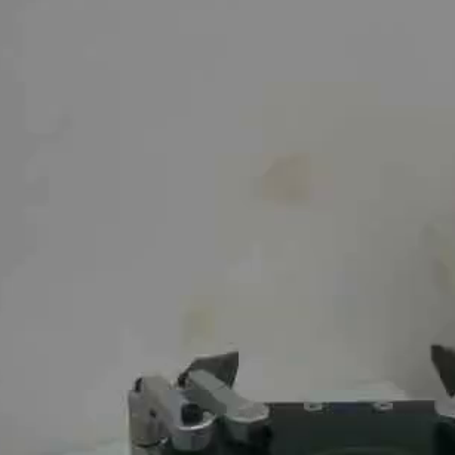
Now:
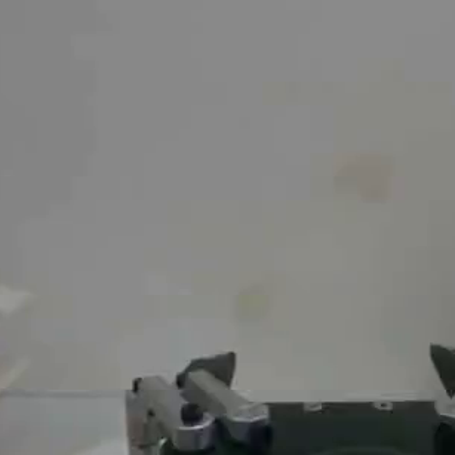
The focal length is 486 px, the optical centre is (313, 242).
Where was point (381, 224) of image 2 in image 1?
[307, 223]
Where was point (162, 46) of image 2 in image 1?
[52, 93]
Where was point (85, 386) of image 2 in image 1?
[45, 444]
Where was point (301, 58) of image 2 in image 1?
[194, 79]
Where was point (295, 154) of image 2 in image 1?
[208, 173]
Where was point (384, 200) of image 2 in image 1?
[305, 199]
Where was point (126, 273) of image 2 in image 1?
[64, 323]
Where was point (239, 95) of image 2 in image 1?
[140, 126]
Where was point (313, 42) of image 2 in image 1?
[203, 61]
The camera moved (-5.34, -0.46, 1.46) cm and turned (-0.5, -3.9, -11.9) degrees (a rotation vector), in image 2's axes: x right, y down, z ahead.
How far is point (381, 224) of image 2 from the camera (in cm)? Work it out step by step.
In image 1: (307, 223)
Lens distortion: small
With the camera's turn undone = (307, 223) rotated by (0.5, 3.9, 11.9) degrees = (344, 221)
Parallax in x = 344 - 381 = -37 px
Pixels from centre = 344 - 313 = 31 px
Depth = (focal length * move right - pixels from centre * move ahead) / parallax = (486 * (-5.34) - 31 * 1.46) / (-37) = (-2595.24 - 45.26) / (-37) = -2640.5 / (-37) = 71.4 cm
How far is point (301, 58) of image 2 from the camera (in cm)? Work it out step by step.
In image 1: (194, 79)
Lens distortion: small
With the camera's turn undone = (194, 79) rotated by (0.5, 3.9, 11.9) degrees = (264, 59)
Parallax in x = 264 - 301 = -37 px
Pixels from centre = 264 - 313 = -49 px
Depth = (focal length * move right - pixels from centre * move ahead) / parallax = (486 * (-5.34) - (-49) * 1.46) / (-37) = (-2595.24 - (-71.54)) / (-37) = -2523.7 / (-37) = 68.2 cm
